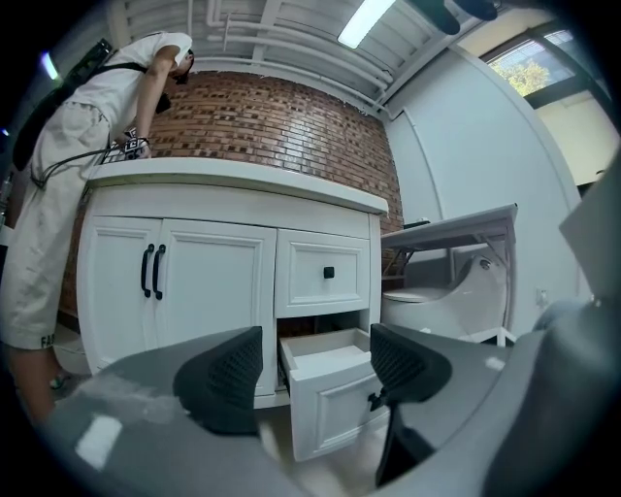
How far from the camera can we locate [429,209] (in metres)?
0.911

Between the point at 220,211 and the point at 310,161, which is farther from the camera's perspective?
the point at 310,161

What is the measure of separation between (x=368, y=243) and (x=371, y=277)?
0.349 feet

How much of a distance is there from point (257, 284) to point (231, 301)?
0.072 m

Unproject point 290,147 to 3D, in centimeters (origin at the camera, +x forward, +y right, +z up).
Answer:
(85.4, -14.4, 68.3)

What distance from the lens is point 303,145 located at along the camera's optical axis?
34.86 inches

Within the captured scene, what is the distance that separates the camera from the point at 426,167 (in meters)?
0.899

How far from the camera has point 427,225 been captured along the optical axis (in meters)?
0.486

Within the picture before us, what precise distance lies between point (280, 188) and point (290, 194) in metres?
0.033

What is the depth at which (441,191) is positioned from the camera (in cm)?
81.8

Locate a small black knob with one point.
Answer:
[375,398]

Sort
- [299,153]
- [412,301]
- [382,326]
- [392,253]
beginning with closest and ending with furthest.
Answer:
[382,326], [412,301], [299,153], [392,253]

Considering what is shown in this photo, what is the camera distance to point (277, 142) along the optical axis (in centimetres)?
82.9

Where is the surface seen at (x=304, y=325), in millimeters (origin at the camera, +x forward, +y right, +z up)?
(713, -42, -399)

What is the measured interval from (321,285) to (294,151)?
0.897 m

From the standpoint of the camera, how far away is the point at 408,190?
1.058 m

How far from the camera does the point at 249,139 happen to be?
0.769 m

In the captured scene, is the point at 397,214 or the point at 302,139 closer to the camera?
the point at 302,139
